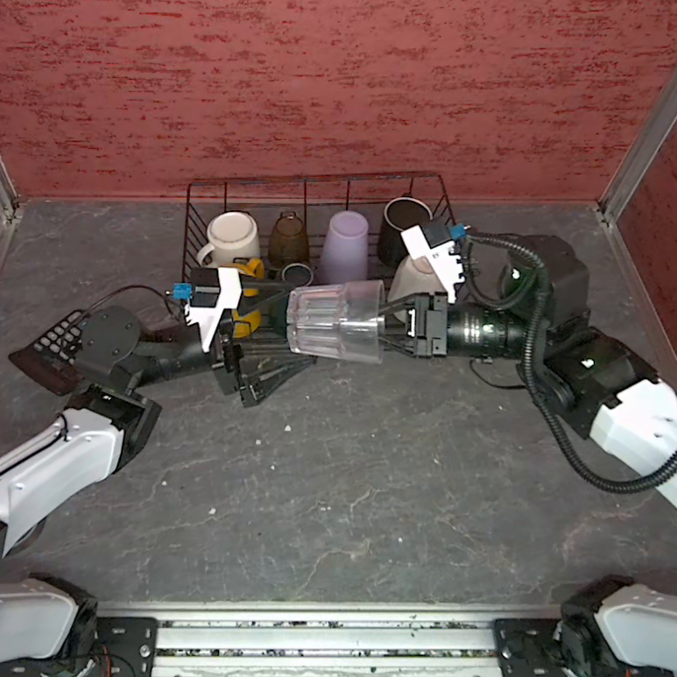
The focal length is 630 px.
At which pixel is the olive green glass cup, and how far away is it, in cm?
(288, 238), 105.4 cm
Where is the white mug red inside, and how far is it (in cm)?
(231, 236), 104.6 cm
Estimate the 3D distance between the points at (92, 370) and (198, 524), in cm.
36.5
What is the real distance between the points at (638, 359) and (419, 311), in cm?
19.6
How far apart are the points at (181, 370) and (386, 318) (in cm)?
22.4
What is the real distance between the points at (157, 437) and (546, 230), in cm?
80.7
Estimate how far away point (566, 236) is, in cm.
119.6
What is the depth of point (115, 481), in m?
0.89
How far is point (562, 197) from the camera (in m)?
1.28
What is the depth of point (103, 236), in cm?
119.1
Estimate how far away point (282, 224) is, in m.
1.07
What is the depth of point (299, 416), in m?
0.96
